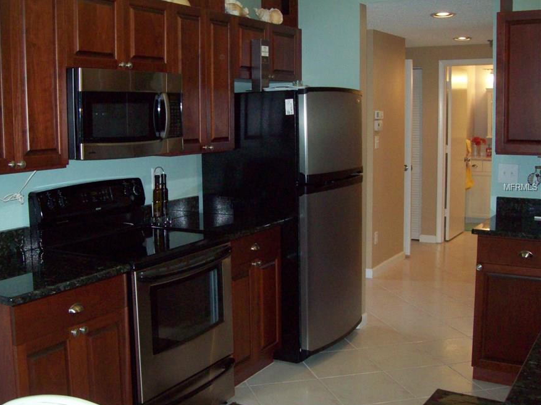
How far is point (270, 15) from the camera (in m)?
4.357
